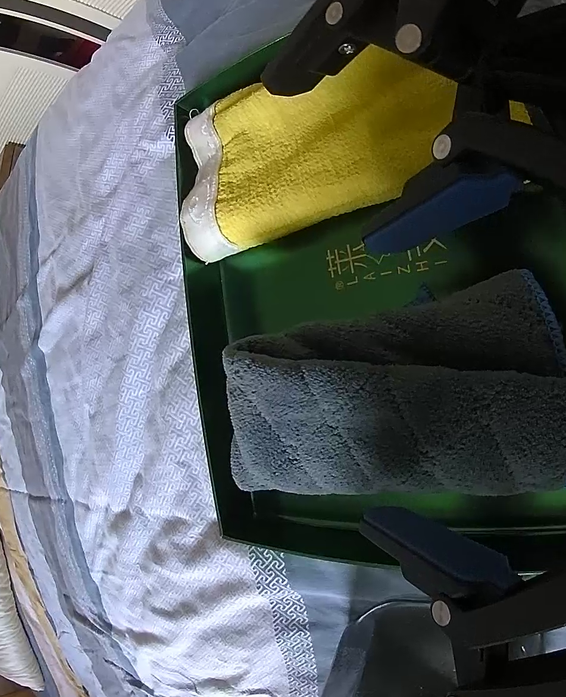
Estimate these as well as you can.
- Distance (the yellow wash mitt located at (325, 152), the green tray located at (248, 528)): 19.6 cm.
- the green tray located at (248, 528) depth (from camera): 18.2 cm.
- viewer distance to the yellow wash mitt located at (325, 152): 15.3 cm.
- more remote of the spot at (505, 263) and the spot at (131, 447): The spot at (131, 447).
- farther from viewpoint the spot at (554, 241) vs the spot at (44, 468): The spot at (44, 468).
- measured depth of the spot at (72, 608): 40.7 cm.
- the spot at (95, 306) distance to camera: 30.1 cm.
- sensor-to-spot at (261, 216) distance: 17.2 cm.
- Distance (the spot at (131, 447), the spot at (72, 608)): 42.5 cm.
